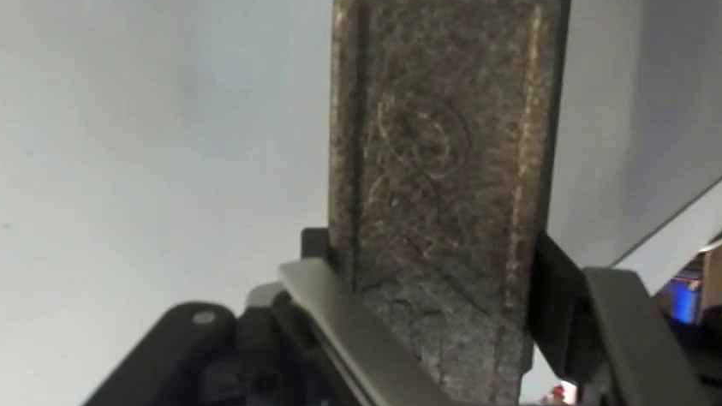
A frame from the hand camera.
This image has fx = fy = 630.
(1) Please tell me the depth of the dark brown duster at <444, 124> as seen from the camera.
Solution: 0.146 m or so.
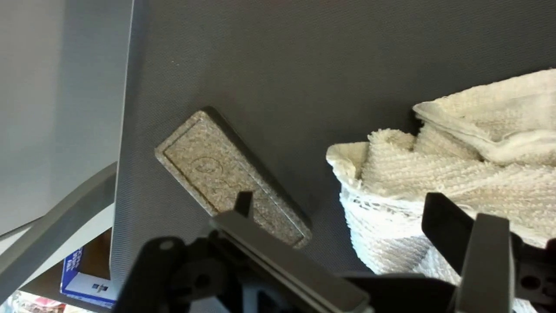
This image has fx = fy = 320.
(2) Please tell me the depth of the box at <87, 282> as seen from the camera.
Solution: 0.932 m or so.
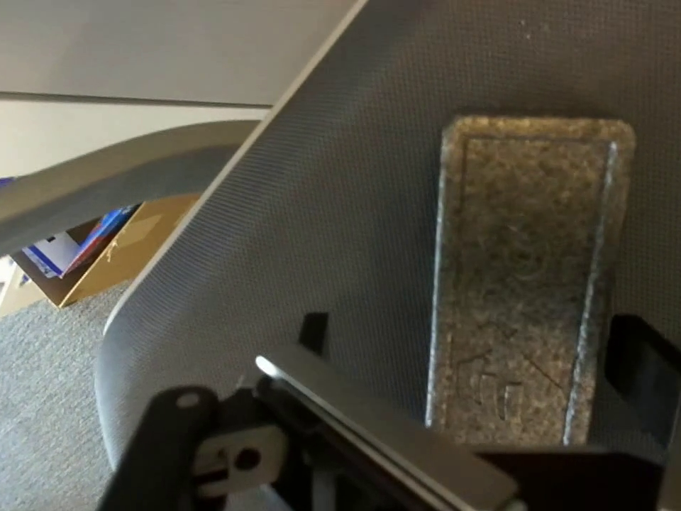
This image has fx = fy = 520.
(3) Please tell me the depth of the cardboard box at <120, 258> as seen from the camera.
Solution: 0.875 m or so.
